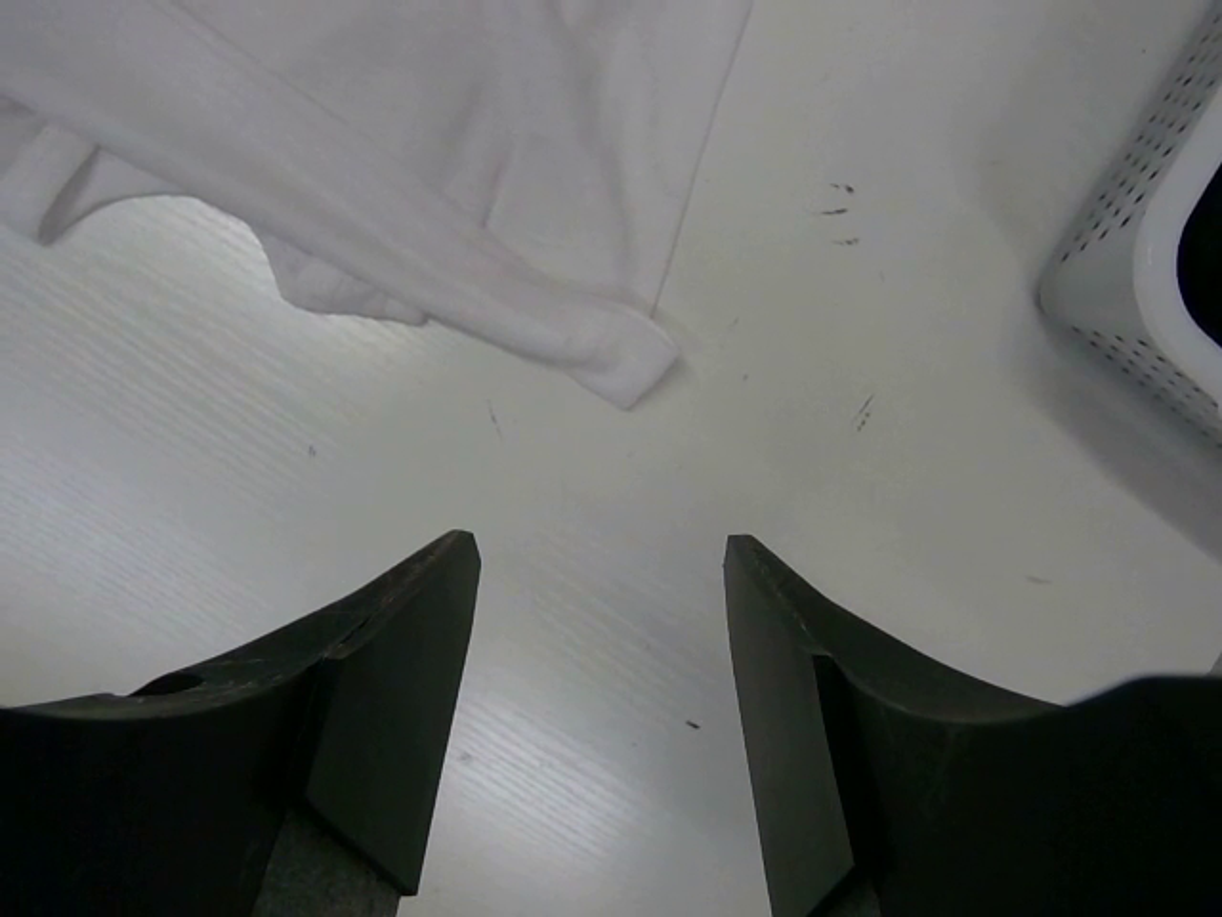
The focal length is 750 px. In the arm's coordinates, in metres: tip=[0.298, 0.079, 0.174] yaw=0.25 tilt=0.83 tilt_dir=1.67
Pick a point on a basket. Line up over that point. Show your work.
Basket: pixel (1114, 281)
Spot straight below the gripper: (550, 478)
Offset right in the picture: about 0.195 m
Offset up in the picture: about 0.074 m
Picture right, in the arm's axes = (cos(yaw), sin(yaw)) = (cos(0.25), sin(0.25)) = (0.969, 0.247)
Picture up, in the arm's axes = (-sin(yaw), cos(yaw)) = (-0.247, 0.969)
Move = offset right * picture right + offset up * picture up = 0.195 * (0.969, 0.247) + 0.074 * (-0.247, 0.969) = (0.171, 0.120) m
New position = tip + move = (0.298, 0.079) + (0.171, 0.120) = (0.469, 0.199) m
Distance to move = sqrt(0.171^2 + 0.120^2) = 0.209 m
Lined up to begin with (within 0.02 m)? 0.209 >= 0.02, so no
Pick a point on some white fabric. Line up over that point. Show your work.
White fabric: pixel (468, 163)
Spot straight below the gripper: (550, 478)
Offset right in the picture: about -0.033 m
Offset up in the picture: about 0.125 m
Picture right, in the arm's axes = (cos(yaw), sin(yaw)) = (cos(0.25), sin(0.25)) = (0.969, 0.247)
Picture up, in the arm's axes = (-sin(yaw), cos(yaw)) = (-0.247, 0.969)
Move = offset right * picture right + offset up * picture up = -0.033 * (0.969, 0.247) + 0.125 * (-0.247, 0.969) = (-0.063, 0.113) m
New position = tip + move = (0.298, 0.079) + (-0.063, 0.113) = (0.235, 0.192) m
Distance to move = sqrt((-0.063)^2 + 0.113^2) = 0.129 m
Lined up to begin with (within 0.02 m)? 0.129 >= 0.02, so no
